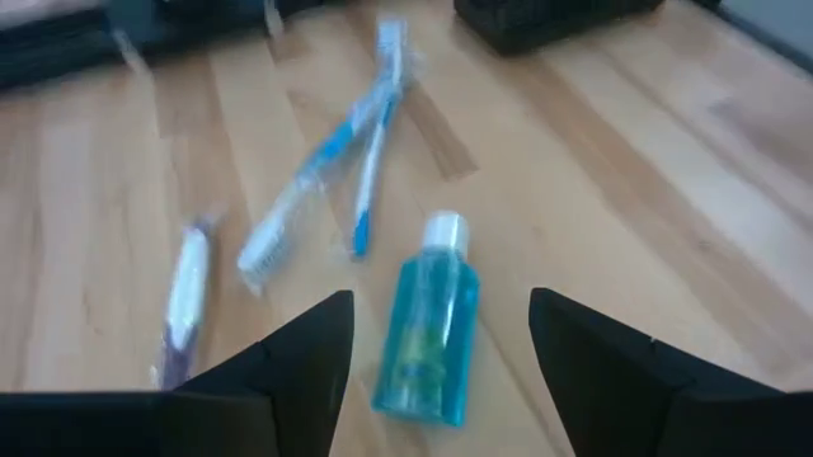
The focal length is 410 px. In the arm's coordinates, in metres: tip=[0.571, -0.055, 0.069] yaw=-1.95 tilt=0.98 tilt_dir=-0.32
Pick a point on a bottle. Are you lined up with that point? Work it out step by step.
Bottle: at (430, 323)
Going straight down, the gripper lands at: (450, 372)
Offset right in the picture: about -0.006 m
Offset up in the picture: about 0.019 m
Picture right, in the arm's axes = (cos(yaw), sin(yaw)) = (cos(-1.95), sin(-1.95)) = (-0.370, -0.929)
Picture up, in the arm's axes = (-sin(yaw), cos(yaw)) = (0.929, -0.370)
Move = offset right * picture right + offset up * picture up = -0.006 * (-0.370, -0.929) + 0.019 * (0.929, -0.370) = (0.020, -0.001) m
Goal = tip + move = (0.571, -0.055) + (0.020, -0.001) = (0.591, -0.056) m
Distance to move = sqrt(0.020^2 + (-0.001)^2) = 0.02002 m
Lined up (within 0.02 m)? 0.02002 >= 0.02, so no
